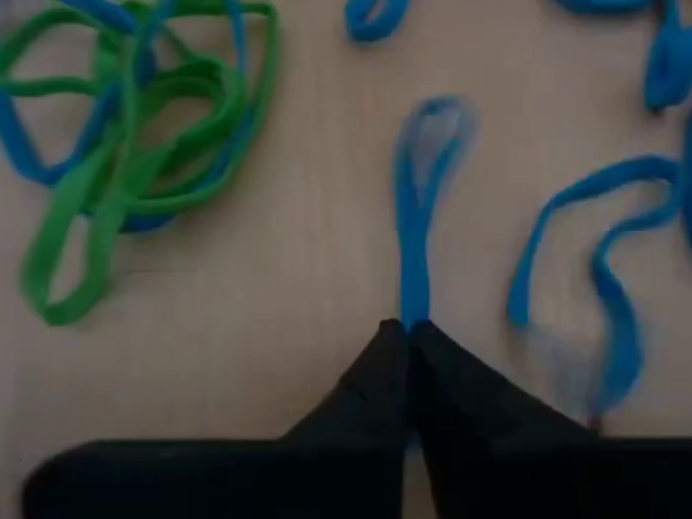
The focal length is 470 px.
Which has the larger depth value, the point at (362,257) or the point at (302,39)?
the point at (302,39)
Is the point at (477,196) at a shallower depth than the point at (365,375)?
no
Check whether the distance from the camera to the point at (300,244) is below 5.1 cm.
no
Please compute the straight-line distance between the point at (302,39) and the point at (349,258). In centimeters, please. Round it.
My estimate is 7 cm.
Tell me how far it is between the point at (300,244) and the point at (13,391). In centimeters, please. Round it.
The distance is about 7 cm.
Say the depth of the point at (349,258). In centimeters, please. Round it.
It's about 12 cm away.
